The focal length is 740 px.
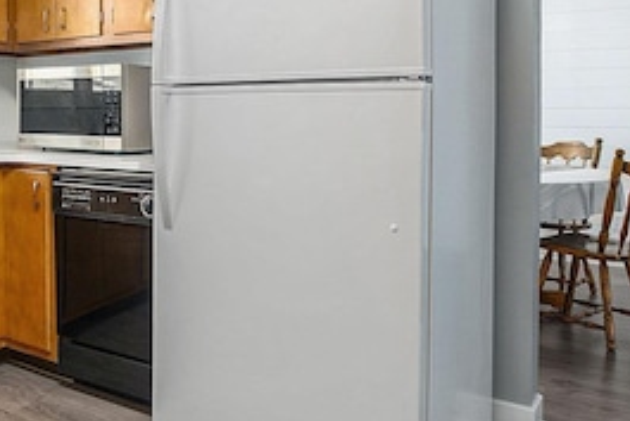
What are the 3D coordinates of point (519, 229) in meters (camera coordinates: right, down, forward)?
(0.70, 0.05, 2.86)

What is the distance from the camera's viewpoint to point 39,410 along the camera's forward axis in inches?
111

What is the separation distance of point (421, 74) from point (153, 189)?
107 cm

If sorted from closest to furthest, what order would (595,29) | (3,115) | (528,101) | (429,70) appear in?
(429,70), (528,101), (3,115), (595,29)

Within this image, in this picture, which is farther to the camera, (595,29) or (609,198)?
(595,29)

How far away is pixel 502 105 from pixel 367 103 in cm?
91

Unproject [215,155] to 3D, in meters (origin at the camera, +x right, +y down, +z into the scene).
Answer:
(-0.32, -0.17, 2.30)

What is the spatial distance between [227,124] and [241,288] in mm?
501

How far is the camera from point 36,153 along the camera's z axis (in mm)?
3116

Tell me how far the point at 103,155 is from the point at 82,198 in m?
0.24

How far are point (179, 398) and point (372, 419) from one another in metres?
0.67

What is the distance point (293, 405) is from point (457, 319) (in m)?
0.54

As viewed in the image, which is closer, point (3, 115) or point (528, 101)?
point (528, 101)

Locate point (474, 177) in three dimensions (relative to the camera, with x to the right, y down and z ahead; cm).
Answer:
(48, -12, 247)

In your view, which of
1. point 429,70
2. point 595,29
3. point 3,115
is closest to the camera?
point 429,70

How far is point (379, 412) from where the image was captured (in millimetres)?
2141

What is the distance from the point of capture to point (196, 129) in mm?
2321

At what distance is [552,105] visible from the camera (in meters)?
6.43

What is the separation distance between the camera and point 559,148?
5.27m

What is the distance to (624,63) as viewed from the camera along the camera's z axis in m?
6.13

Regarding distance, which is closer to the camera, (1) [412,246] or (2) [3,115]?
(1) [412,246]

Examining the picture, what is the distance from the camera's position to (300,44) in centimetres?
211

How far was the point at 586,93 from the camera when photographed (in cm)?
630
